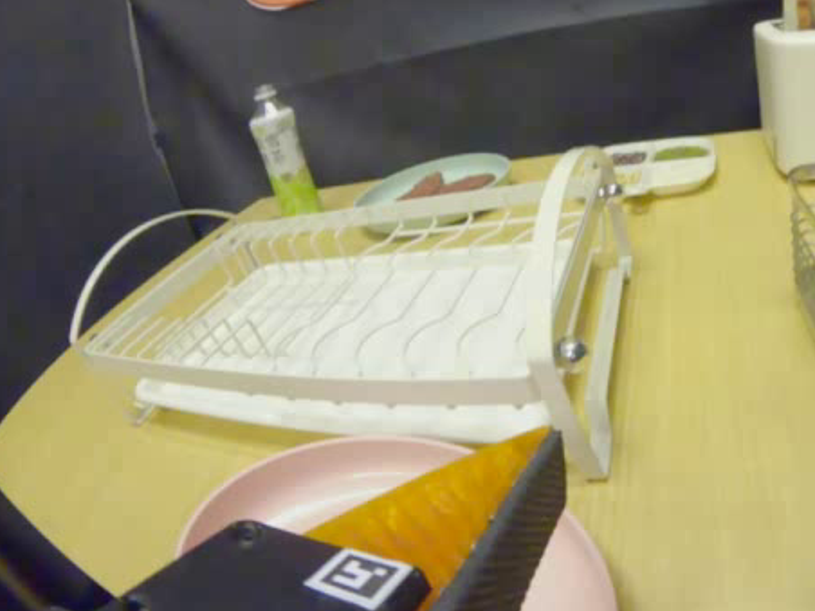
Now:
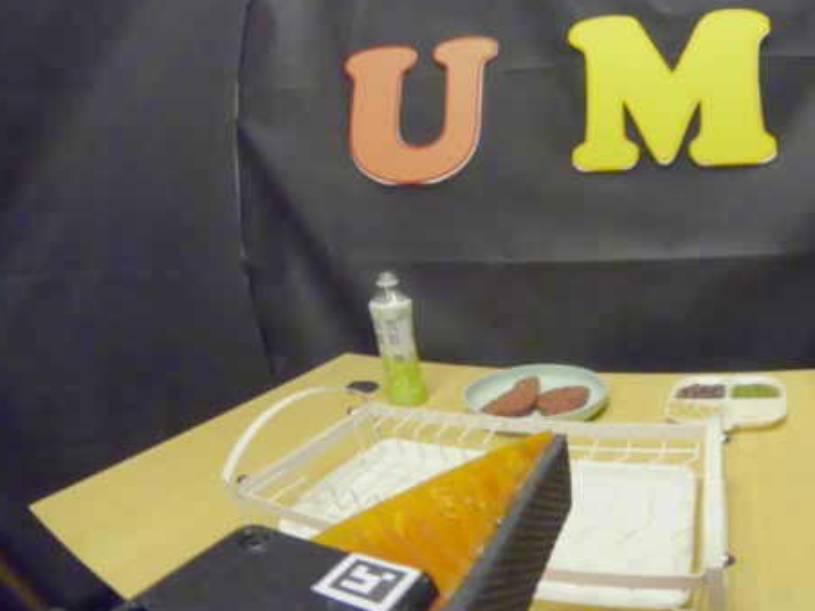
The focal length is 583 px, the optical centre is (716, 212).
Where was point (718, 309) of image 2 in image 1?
[637, 81]
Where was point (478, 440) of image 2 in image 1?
[356, 245]
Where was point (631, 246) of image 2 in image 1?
[534, 22]
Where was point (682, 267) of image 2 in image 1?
[592, 38]
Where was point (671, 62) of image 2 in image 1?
out of view
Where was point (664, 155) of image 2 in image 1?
out of view
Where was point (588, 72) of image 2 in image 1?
out of view
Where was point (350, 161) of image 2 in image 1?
out of view
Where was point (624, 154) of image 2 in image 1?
out of view
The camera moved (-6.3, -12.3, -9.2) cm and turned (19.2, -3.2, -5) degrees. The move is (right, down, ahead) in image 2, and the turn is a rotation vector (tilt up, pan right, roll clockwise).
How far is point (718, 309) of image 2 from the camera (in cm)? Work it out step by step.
Same point in image 1: (637, 81)
Lens distortion: too large to triangulate
Estimated depth ≈ 93.7 cm
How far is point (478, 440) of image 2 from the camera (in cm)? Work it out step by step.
Same point in image 1: (356, 245)
Lens distortion: too large to triangulate
Estimated depth ≈ 57.9 cm
